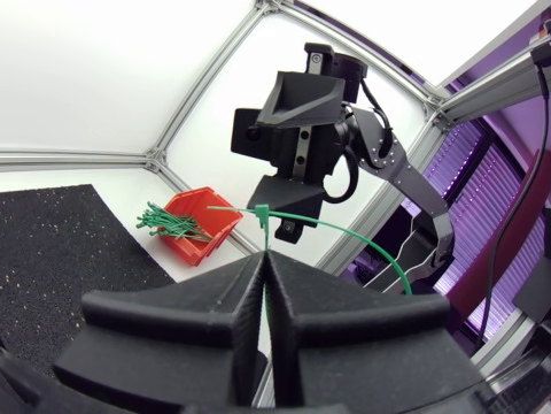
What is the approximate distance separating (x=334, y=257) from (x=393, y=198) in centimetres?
25.9

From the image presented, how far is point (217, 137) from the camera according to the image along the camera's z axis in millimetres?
864

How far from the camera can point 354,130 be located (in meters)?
0.266

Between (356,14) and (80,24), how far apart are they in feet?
2.310

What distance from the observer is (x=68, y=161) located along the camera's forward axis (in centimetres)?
50.7

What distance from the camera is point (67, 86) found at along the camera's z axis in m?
0.405

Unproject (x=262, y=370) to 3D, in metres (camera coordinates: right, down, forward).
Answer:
(-0.023, 0.327, 0.445)

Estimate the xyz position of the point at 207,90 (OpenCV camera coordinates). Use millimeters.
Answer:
(-244, -417, 845)

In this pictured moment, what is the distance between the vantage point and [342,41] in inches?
27.67

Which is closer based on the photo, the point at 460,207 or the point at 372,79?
the point at 372,79

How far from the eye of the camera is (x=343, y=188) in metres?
0.803

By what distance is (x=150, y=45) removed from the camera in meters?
0.540

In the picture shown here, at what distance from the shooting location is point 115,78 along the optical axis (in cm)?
52.3

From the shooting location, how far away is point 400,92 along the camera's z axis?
718 millimetres

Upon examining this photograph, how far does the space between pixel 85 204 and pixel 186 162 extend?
46.8 cm

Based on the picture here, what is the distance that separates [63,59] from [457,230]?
3145 millimetres

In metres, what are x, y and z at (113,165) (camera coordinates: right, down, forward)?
(-0.508, -0.124, 0.694)

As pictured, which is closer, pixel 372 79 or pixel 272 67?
pixel 372 79

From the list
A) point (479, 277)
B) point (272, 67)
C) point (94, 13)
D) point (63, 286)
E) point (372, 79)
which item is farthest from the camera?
point (479, 277)

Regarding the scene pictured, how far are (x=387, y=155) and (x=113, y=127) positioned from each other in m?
0.730

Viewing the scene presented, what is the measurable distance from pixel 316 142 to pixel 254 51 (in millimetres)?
777

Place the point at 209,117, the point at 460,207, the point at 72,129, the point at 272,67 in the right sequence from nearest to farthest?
the point at 72,129
the point at 272,67
the point at 209,117
the point at 460,207

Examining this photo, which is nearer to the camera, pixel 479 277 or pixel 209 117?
pixel 209 117
